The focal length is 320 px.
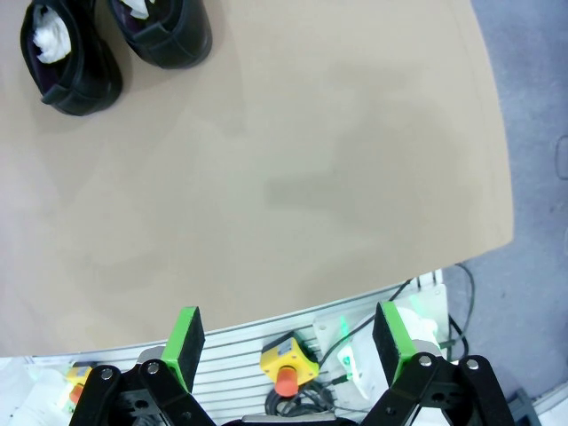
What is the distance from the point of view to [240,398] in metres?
0.616

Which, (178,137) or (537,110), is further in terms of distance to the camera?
(537,110)

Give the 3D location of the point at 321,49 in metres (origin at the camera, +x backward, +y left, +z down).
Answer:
(-0.291, -0.039, -0.170)

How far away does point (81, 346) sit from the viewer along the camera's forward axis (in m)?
0.419

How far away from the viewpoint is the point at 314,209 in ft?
1.123

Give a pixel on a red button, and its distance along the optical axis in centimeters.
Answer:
[286,385], 47.0 centimeters

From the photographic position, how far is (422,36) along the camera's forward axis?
28.1 cm

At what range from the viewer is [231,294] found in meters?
0.377

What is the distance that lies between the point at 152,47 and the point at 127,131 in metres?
0.130

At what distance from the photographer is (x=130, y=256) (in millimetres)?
365

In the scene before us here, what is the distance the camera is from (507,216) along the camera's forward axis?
34.0 centimetres

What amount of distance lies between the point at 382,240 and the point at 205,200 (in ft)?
0.659

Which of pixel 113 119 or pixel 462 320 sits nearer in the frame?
pixel 113 119

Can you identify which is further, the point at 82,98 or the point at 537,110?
the point at 537,110

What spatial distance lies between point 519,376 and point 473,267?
1.115m

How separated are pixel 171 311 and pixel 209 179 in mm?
181

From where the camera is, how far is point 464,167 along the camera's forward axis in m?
0.323

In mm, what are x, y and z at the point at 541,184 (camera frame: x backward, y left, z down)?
(-1193, -1247, -171)
